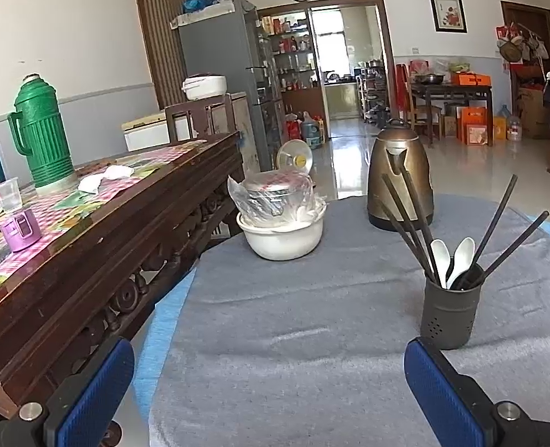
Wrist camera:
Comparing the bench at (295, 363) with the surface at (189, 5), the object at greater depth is the surface at (189, 5).
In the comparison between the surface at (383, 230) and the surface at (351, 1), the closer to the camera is the surface at (383, 230).
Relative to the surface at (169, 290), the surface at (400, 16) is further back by 3.1m.
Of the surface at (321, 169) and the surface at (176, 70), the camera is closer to the surface at (176, 70).
